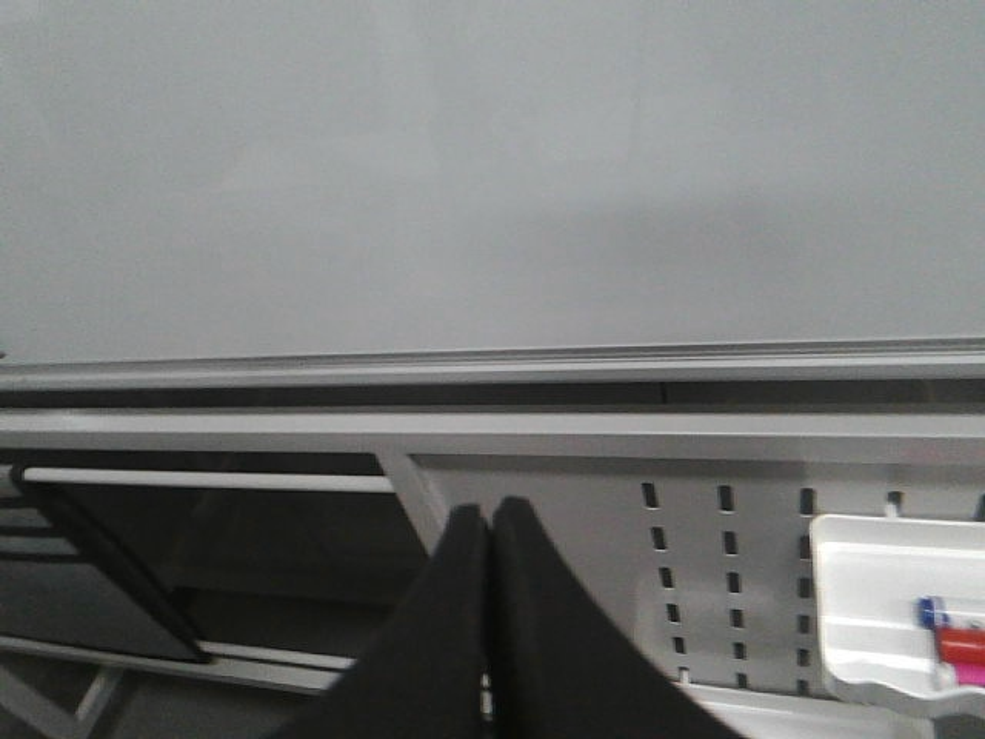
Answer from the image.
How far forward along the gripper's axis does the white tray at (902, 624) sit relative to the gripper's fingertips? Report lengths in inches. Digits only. 7.5
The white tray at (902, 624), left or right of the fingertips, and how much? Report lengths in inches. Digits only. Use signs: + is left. -7.6
